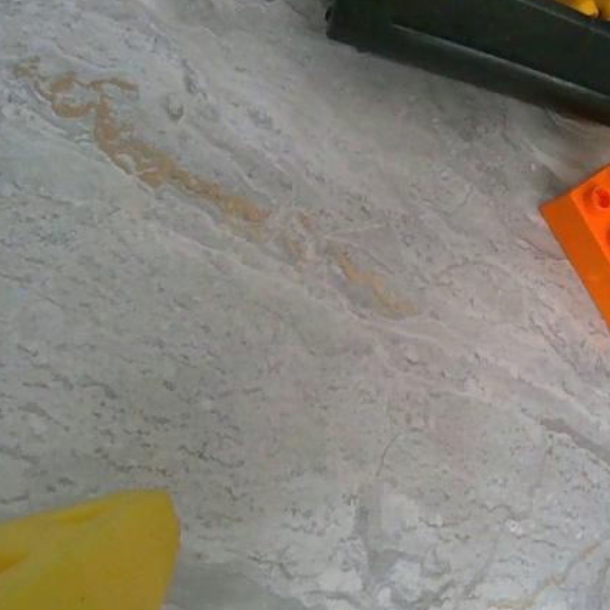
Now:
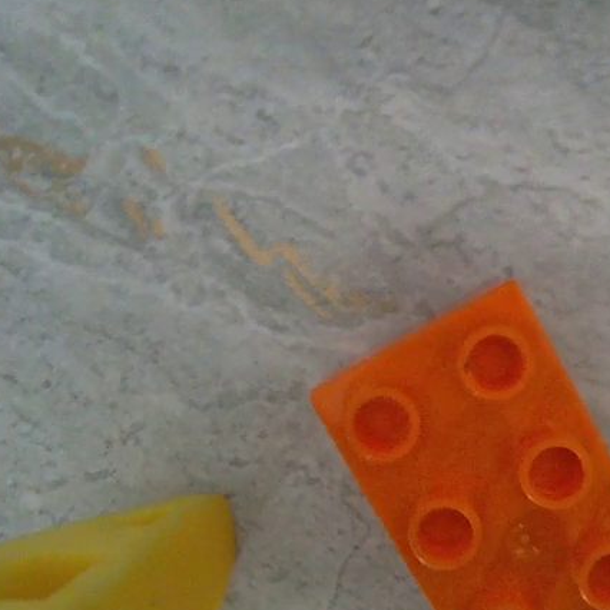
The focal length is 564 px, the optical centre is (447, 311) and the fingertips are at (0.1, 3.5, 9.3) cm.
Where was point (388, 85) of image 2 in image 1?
[423, 206]
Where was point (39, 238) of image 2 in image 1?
[236, 251]
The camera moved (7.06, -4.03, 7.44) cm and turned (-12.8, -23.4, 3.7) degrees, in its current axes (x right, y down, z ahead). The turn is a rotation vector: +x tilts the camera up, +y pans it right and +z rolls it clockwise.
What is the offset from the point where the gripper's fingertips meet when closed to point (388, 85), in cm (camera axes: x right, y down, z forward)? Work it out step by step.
Same point in image 1: (423, 206)
Lens distortion: small
With the camera's turn undone = (423, 206) rotated by (12.8, 23.4, -3.7) degrees = (659, 47)
Shift in x = 659 - 388 = 271 px
Pixels from centre = 659 - 447 = 212 px
Depth = (focal length * move right - pixels from centre * move ahead) / shift = (564 * 7.06 - 212 * 7.44) / 271 = (3981.84 - 1577.28) / 271 = 2404.56 / 271 = 8.9 cm
Right of the camera = (x - centre x) * depth / focal length = (388 - 447) * 8.9 / 564 = -0.9 cm
Down from the camera = (y - centre y) * depth / focal length = (85 - 311) * 8.9 / 564 = -3.6 cm
From the fingertips = (right, down, depth) - fingertips = (-0.9, -3.6, 8.9) - (0.1, 3.5, 9.3) = (-1.0, -7.1, -0.4) cm
Between the fingers? no
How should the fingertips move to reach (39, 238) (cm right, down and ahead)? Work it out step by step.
Same point in image 1: (236, 251)
Lens distortion: small
With the camera's turn undone = (236, 251) rotated by (12.8, 23.4, -3.7) degrees = (465, 132)
Shift in x = 465 - 39 = 426 px
Pixels from centre = 465 - 447 = 18 px
Depth = (focal length * move right - pixels from centre * move ahead) / shift = (564 * 7.06 - 18 * 7.44) / 426 = (3981.84 - 133.92) / 426 = 3847.92 / 426 = 9.0 cm
Right of the camera: about -6.7 cm
Down from the camera: about -1.2 cm
From the fingertips = (right, down, depth) - fingertips = (-6.7, -1.2, 9.0) - (0.1, 3.5, 9.3) = (-6.8, -4.7, -0.3) cm
Between the fingers? no
